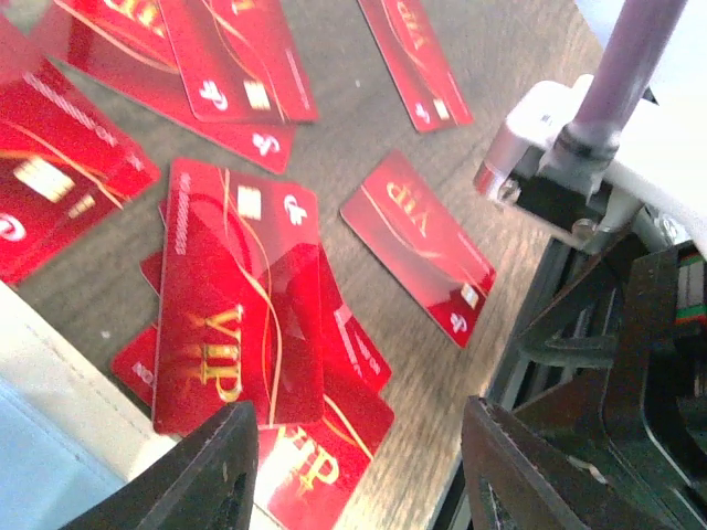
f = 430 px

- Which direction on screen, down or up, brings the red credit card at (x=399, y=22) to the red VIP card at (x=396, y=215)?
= down
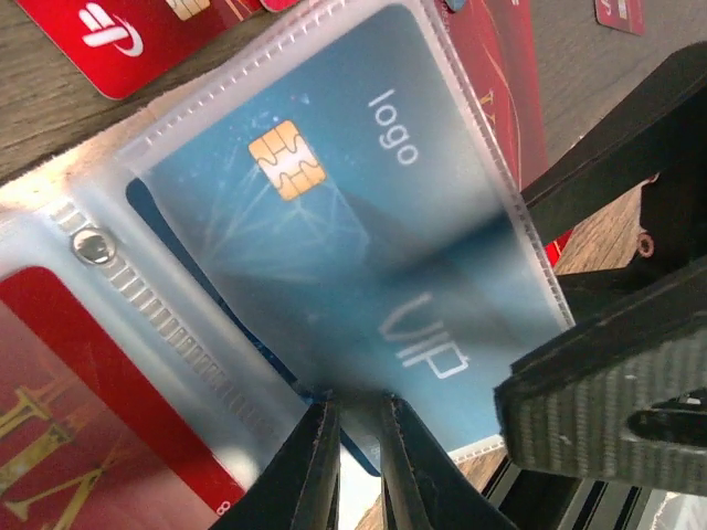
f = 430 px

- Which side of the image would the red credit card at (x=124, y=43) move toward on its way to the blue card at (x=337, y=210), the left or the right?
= right
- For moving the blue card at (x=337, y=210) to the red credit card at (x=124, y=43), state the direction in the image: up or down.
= up
